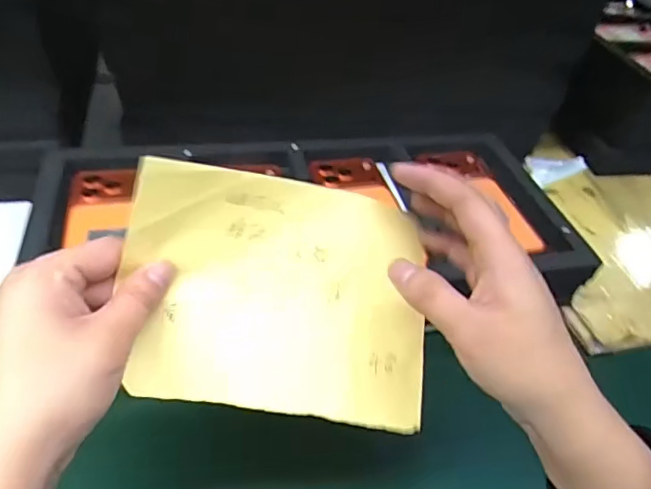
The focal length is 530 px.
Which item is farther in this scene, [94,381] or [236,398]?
[236,398]

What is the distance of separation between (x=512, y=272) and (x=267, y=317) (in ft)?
0.439

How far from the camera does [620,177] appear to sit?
738 millimetres

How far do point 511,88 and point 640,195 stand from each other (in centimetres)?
24.9

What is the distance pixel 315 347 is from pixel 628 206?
1.884 ft

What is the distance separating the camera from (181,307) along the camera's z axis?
27.8 cm

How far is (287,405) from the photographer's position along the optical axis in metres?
0.287

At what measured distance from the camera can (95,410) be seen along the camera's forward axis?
0.225 m

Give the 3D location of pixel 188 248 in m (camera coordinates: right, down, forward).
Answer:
(-0.072, 0.002, 0.277)

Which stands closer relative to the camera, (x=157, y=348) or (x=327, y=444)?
(x=157, y=348)

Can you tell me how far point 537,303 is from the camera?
0.259 metres

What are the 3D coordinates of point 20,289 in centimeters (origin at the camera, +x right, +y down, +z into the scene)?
(-13.0, 1.9, 22.5)

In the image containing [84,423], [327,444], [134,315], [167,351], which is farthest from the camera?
[327,444]

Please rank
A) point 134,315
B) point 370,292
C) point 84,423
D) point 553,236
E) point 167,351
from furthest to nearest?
point 553,236, point 370,292, point 167,351, point 134,315, point 84,423

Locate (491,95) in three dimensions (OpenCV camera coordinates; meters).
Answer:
(0.209, -0.188, 0.661)

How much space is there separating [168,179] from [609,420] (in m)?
0.243

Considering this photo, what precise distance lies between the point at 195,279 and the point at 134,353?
0.048m

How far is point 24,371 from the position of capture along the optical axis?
0.686 ft

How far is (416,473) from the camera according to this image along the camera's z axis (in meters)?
0.415

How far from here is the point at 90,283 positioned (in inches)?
9.96

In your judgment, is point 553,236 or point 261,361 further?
point 553,236

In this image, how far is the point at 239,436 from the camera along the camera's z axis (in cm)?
41.4

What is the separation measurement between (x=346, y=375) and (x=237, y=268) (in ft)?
0.286
